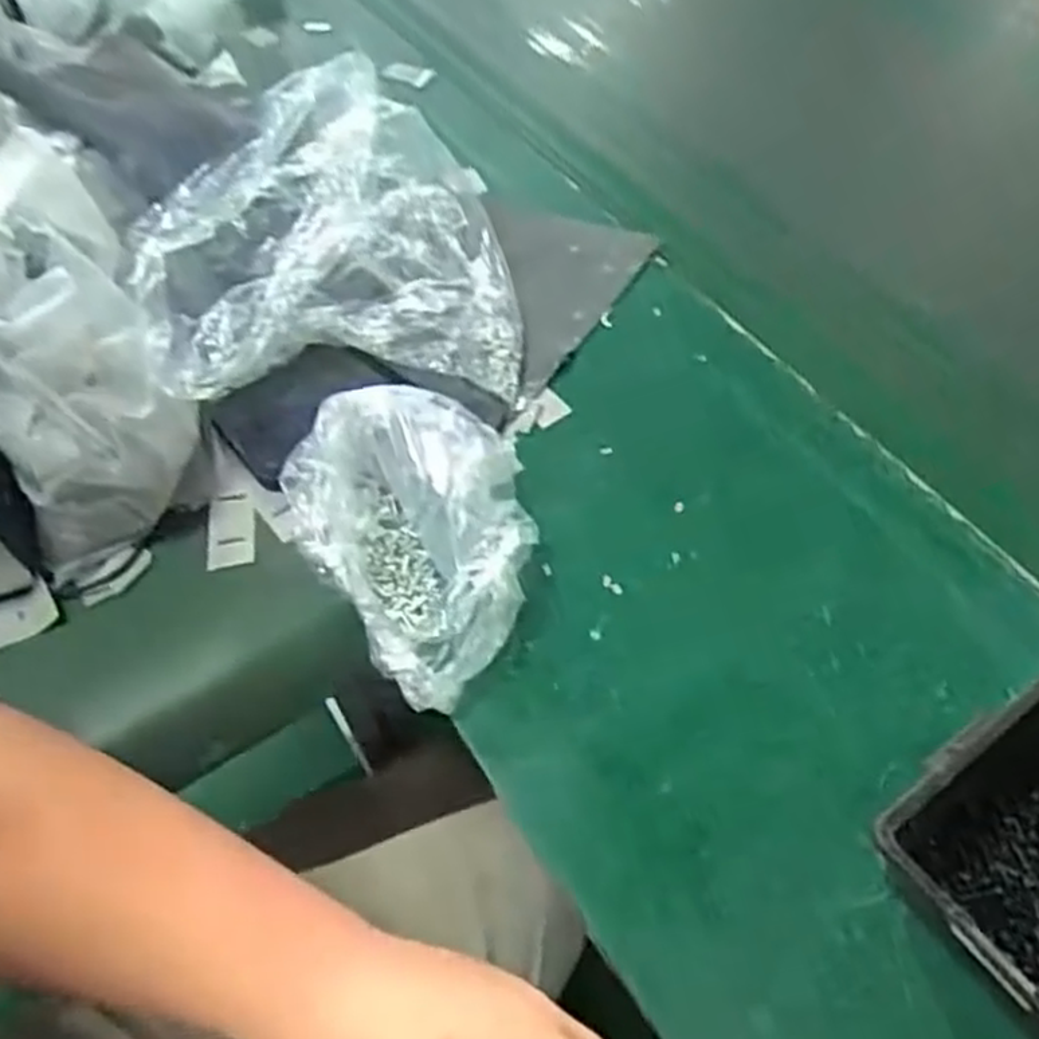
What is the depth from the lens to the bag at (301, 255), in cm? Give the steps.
Opposite edges: (127, 281), (512, 281)
True size across the view ≈ 22.7 cm
Size in the image = 512 − 127 = 385 px
Focal length ≈ 960 px
Distance from the camera = focal length × true size / size in the image = 960 × 22.7 / 385 = 56.6 cm
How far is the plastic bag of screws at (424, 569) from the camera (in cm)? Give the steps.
Opposite edges: (416, 387), (416, 711)
True size across the view ≈ 16.4 cm
Size in the image = 711 − 387 = 324 px
Distance from the camera = focal length × true size / size in the image = 960 × 16.4 / 324 = 48.6 cm
